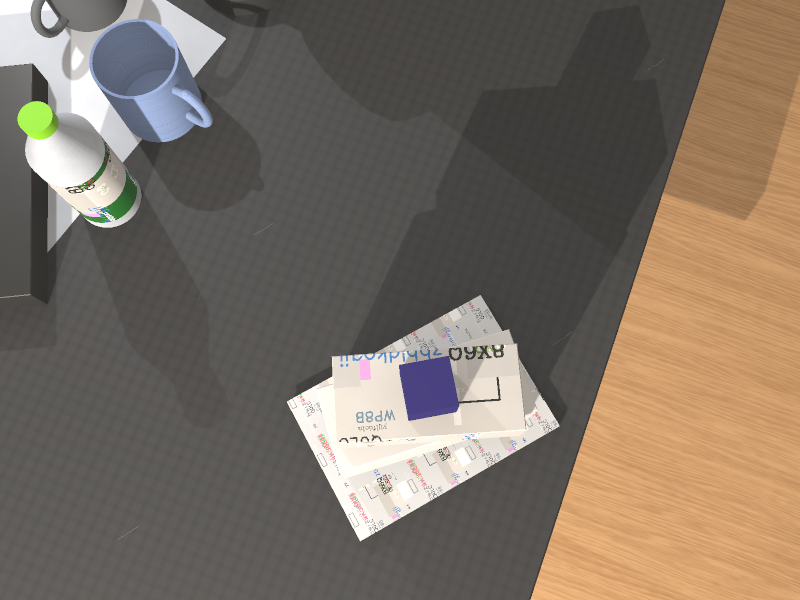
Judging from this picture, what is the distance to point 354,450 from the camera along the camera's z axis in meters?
0.734

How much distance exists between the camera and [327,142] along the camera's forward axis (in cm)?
91.8

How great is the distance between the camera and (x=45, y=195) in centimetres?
89.9

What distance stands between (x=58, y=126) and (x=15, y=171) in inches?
6.40

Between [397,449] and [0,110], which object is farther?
[0,110]

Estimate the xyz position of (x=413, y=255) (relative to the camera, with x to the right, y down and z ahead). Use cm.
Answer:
(1.4, -4.7, 88.5)

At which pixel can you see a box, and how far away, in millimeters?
(383, 402), 696 millimeters

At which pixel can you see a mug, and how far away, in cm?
[141, 70], 92.8 cm

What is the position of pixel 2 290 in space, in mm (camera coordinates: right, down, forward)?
(-394, -9, 837)

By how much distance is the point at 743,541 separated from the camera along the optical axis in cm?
150.0

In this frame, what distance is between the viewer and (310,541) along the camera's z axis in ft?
2.666

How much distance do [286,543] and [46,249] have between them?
39.6 centimetres

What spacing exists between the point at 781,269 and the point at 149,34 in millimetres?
1267

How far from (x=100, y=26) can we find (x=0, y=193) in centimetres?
22.9

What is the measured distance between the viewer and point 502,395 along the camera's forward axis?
0.696 m

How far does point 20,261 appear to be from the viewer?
2.771 feet

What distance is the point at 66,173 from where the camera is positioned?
766 millimetres
